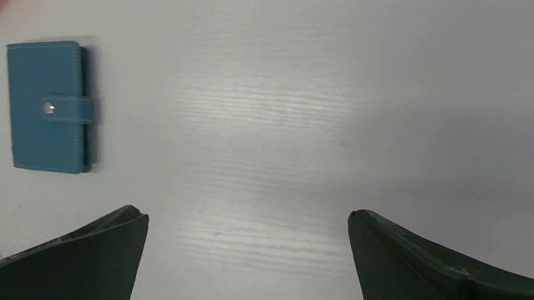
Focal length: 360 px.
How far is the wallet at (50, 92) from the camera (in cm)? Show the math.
Actual size ≈ 10.2 cm
Opposite edges: (48, 42), (54, 171)
Size in the image = √((54 - 48)² + (171 - 42)²) = 129 px
Depth = focal length × actual size / size in the image = 360 × 10.2 / 129 = 28.5 cm
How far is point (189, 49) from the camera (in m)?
0.262
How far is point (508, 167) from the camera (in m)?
0.215
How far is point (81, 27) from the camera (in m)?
0.286
